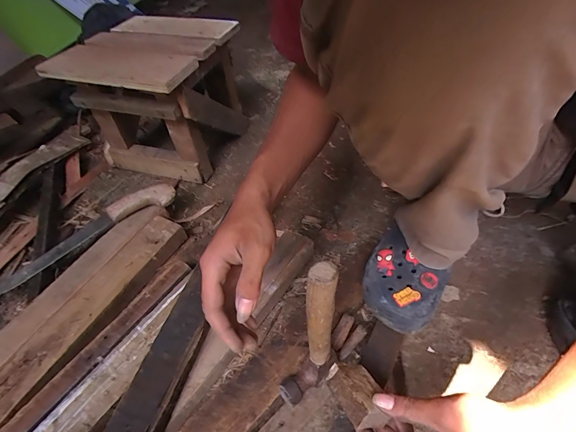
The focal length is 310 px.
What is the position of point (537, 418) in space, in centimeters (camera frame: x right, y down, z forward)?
(19.4, 15.8, 24.4)

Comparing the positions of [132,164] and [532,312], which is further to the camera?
[132,164]

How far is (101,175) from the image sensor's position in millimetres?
758

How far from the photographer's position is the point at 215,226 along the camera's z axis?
650mm

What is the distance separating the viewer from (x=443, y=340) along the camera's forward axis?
458mm

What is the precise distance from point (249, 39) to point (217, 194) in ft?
3.01

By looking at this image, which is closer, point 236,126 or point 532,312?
point 532,312

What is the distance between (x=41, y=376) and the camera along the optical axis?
43.6 cm

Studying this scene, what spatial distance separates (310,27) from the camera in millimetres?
168

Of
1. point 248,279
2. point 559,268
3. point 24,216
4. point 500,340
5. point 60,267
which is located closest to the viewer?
point 248,279

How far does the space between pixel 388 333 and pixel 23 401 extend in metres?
0.49

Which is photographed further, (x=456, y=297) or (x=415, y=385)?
(x=456, y=297)

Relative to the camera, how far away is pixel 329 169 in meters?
0.74

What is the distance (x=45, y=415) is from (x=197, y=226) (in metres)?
0.37

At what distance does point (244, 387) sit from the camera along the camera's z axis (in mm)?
402

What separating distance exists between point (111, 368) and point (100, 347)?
0.111 ft

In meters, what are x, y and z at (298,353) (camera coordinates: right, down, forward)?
(0.015, 0.189, 0.429)

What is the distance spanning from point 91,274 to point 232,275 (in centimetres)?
36.2

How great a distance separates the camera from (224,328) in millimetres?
282

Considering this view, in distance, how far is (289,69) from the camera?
108.6 cm

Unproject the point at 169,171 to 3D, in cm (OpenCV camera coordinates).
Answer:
(-26.9, -10.0, 71.4)

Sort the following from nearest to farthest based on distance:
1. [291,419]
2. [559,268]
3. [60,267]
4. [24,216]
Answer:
[291,419]
[559,268]
[60,267]
[24,216]

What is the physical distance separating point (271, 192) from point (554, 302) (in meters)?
0.48
